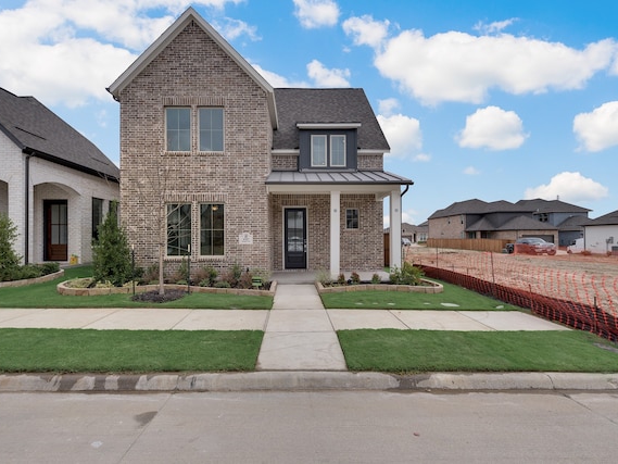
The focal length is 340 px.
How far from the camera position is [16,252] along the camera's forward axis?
11.9m

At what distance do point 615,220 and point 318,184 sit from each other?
117 ft

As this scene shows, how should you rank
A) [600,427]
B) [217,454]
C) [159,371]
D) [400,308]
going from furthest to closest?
[400,308]
[159,371]
[600,427]
[217,454]

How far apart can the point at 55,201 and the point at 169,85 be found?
29.4 ft

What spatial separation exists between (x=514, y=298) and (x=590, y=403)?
17.2ft

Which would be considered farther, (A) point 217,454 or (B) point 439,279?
(B) point 439,279

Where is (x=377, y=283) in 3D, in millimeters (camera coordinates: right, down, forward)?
(2153, 1612, 10707)

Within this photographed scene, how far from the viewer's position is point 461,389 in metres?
4.42

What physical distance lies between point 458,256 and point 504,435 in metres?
29.1

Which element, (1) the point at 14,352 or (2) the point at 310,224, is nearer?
(1) the point at 14,352

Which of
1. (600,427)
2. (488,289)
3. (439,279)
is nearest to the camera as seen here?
(600,427)

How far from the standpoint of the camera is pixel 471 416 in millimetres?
3748

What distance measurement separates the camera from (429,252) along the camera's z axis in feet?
123

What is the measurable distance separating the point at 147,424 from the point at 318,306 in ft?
17.2

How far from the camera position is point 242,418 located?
3.57 meters

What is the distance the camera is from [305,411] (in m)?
3.76

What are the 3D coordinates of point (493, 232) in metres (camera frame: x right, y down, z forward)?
(25.75, -0.01, 47.95)

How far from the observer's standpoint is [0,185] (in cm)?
1373

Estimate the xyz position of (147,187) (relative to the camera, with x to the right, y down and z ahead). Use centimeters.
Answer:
(-544, -150, 1109)

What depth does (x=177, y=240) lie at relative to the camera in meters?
11.4

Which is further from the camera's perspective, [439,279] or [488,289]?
[439,279]

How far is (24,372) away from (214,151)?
27.7 feet

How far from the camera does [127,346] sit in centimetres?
520
